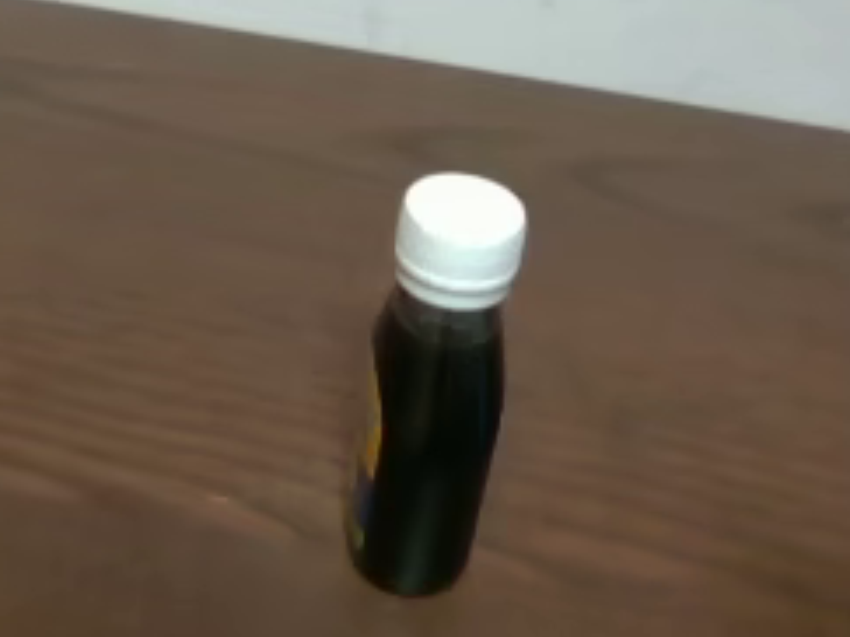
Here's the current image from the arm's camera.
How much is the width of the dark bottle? around 3.2 cm
